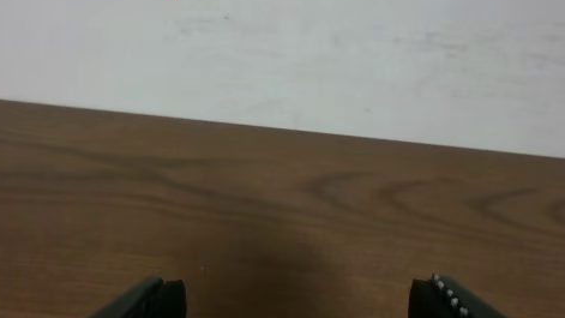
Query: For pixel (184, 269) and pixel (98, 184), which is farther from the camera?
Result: pixel (98, 184)
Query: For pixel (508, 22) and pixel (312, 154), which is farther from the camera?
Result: pixel (312, 154)
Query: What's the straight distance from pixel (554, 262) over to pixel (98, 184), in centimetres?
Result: 51.2
